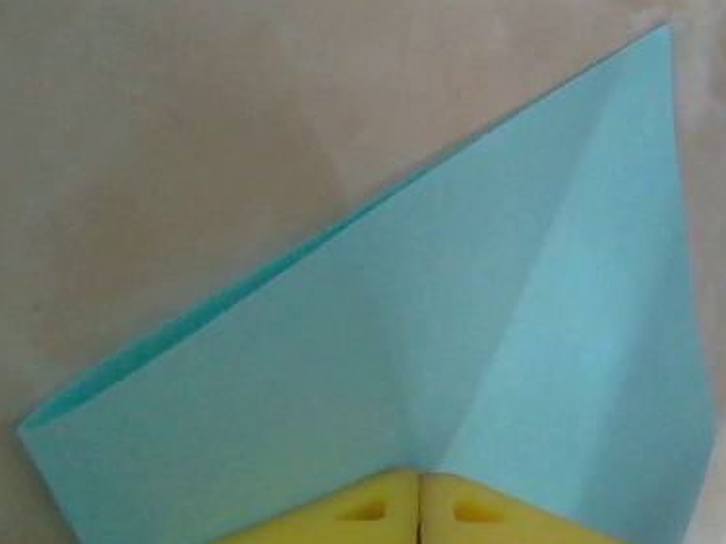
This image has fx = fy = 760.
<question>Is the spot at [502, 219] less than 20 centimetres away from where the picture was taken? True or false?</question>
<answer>True.</answer>
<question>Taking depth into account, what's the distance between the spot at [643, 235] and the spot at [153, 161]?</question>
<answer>8 centimetres.</answer>
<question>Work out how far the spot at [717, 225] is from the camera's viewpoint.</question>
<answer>14 centimetres.</answer>
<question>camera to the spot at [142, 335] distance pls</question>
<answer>7 centimetres.</answer>
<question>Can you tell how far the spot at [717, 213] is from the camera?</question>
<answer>14 centimetres.</answer>
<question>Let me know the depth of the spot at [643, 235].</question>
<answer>12 centimetres.</answer>
